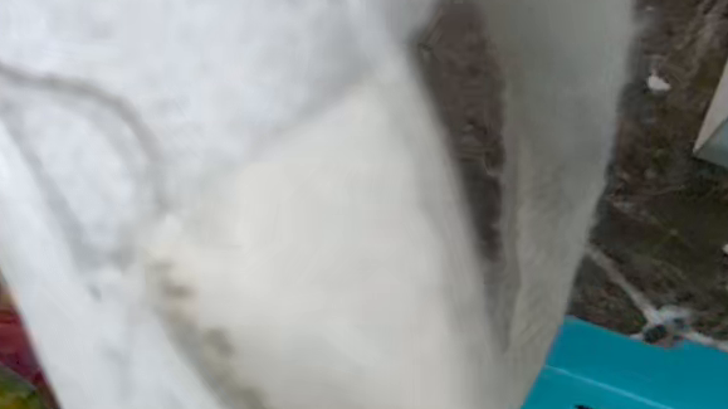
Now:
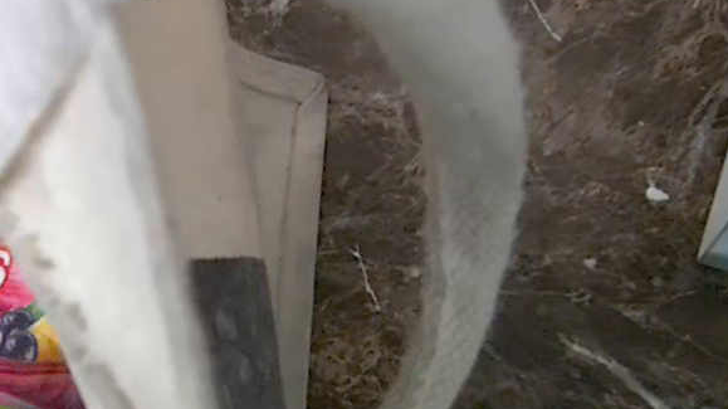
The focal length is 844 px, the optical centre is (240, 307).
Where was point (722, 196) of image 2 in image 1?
[724, 90]
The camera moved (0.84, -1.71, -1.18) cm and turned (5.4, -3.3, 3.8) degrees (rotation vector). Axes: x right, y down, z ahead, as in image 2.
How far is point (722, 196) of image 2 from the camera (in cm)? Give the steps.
Same point in image 1: (724, 90)
Lens distortion: small, but non-square pixels can throw off triangulation
Depth by eye ≈ 28.8 cm
